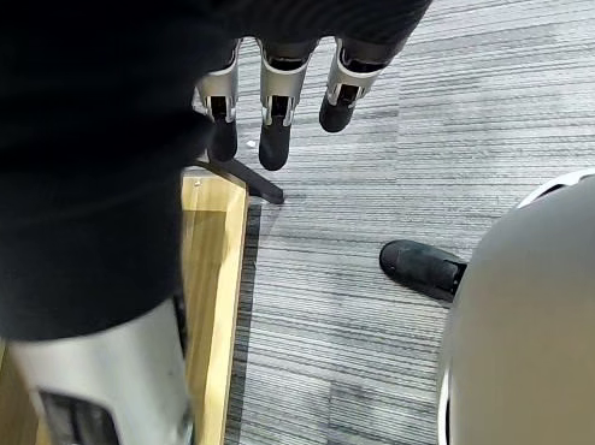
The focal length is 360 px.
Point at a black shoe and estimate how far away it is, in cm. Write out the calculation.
Location: (430, 271)
Edge pixels: (411, 289), (429, 246)
Size in the image = sqrt((429 - 411)^2 + (289 - 246)^2) = 47 px
True size ≈ 6.6 cm
Distance = focal length * true size / size in the image = 360 * 6.6 / 47 = 50.6 cm
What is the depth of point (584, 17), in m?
0.502
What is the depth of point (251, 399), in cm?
57.4
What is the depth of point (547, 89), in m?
0.502
